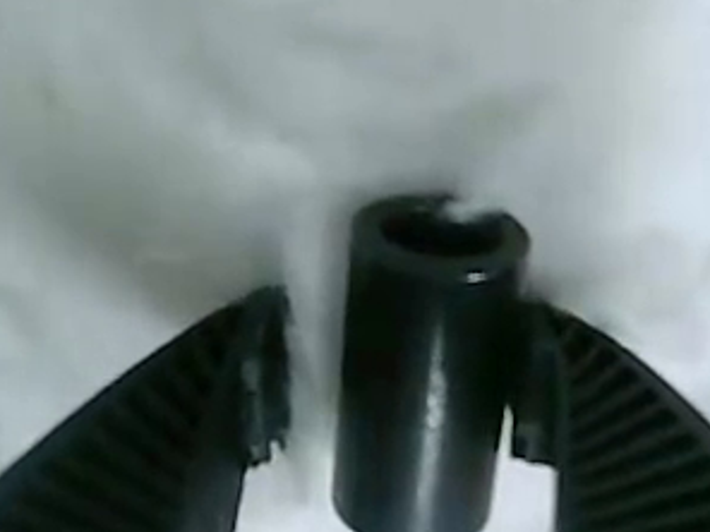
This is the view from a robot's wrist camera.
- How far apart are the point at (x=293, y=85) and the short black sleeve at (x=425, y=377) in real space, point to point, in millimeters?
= 37
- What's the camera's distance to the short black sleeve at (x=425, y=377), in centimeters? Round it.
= 12
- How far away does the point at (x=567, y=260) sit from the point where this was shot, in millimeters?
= 134
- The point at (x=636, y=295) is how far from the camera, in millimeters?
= 135
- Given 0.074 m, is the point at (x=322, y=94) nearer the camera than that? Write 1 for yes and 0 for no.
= 0
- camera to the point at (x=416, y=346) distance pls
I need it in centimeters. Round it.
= 12
